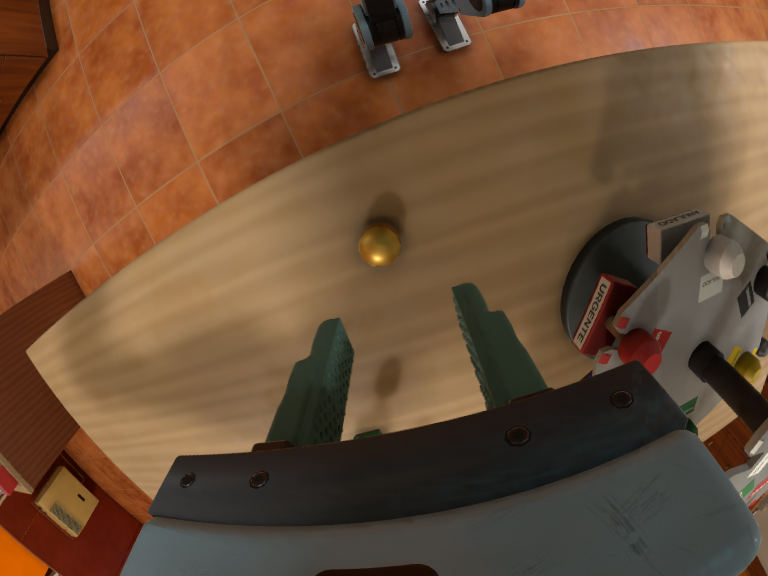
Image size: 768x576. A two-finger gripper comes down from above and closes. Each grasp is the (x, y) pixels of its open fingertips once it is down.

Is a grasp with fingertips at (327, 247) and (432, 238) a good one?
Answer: Yes

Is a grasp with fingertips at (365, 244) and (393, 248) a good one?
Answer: No

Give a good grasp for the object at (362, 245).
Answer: [[345, 240], [414, 245]]

